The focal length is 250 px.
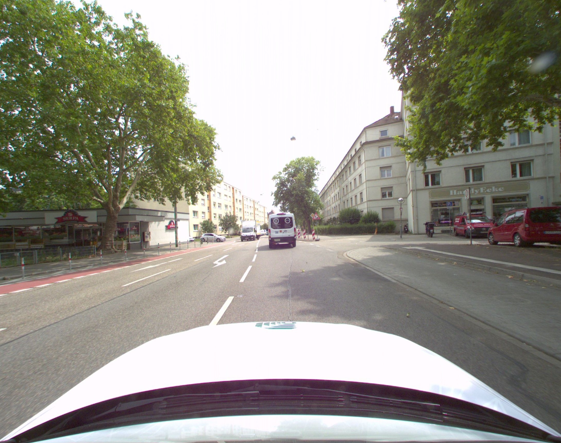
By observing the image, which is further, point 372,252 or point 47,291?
point 372,252

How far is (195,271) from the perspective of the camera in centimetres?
903

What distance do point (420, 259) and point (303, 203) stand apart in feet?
140

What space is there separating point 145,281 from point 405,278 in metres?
7.70

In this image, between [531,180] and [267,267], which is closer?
[267,267]

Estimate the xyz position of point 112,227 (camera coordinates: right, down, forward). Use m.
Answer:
(-14.36, 0.49, 20.92)

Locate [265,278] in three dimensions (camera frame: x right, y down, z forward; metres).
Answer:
(-0.48, 1.71, 7.57)

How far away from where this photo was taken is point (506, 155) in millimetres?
24656

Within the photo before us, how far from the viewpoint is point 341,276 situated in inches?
302

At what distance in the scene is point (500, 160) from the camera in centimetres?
2483

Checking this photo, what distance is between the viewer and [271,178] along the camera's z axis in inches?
2132

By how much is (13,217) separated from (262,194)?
118ft

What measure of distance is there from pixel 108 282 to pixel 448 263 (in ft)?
38.1

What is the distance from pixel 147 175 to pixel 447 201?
109 feet

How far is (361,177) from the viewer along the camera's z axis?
140 ft

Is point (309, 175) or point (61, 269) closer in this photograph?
point (61, 269)

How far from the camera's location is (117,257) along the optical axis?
18057 millimetres

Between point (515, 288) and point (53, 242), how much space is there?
31729 mm

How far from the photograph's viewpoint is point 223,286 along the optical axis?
6.64m

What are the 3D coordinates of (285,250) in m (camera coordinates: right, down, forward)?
(0.27, 1.86, 16.37)

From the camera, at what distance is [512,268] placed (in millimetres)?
7226

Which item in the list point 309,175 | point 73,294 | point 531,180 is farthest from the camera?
point 309,175

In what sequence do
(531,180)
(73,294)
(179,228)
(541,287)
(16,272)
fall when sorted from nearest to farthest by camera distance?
(541,287)
(73,294)
(16,272)
(531,180)
(179,228)
